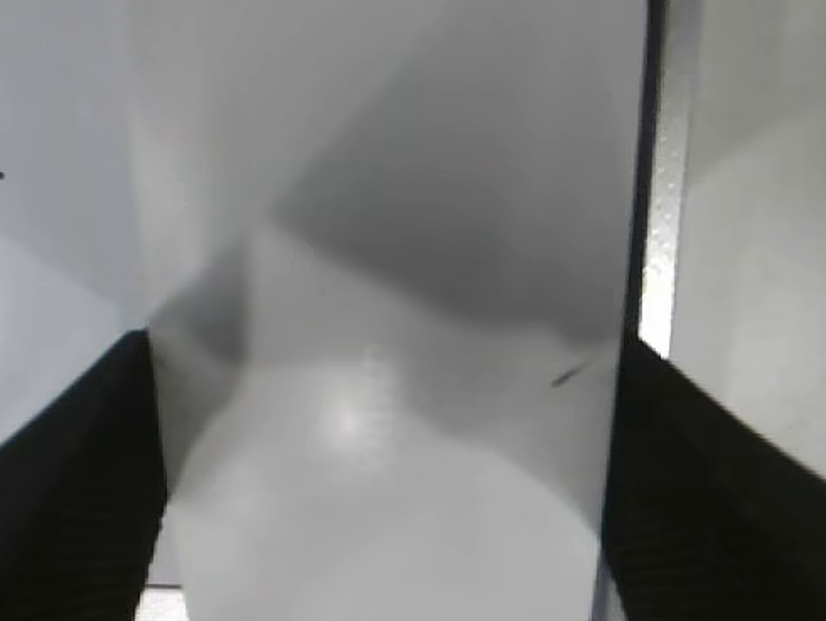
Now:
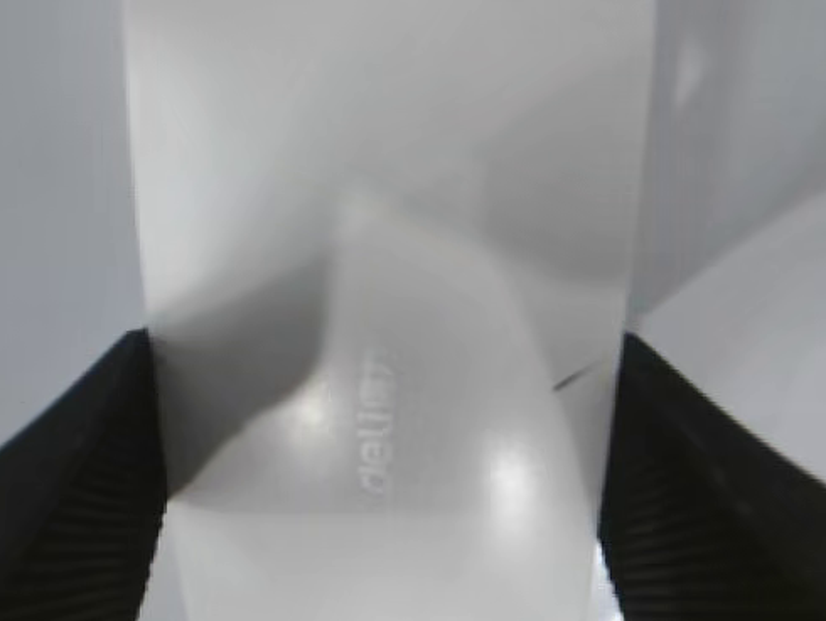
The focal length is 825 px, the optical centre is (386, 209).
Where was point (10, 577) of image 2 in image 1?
on the gripper
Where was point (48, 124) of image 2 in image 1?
out of view
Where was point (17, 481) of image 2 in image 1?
on the gripper
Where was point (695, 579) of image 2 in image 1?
on the gripper
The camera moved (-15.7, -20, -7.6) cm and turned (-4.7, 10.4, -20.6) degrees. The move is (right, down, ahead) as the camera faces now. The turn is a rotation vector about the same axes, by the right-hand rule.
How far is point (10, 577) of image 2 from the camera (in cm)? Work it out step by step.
Same point in image 1: it moves with the camera, so can't triangulate
Depth by eye: about 6.9 cm
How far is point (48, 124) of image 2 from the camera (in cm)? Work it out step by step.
Same point in image 1: out of view, so can't triangulate
Depth by eye: about 13.9 cm
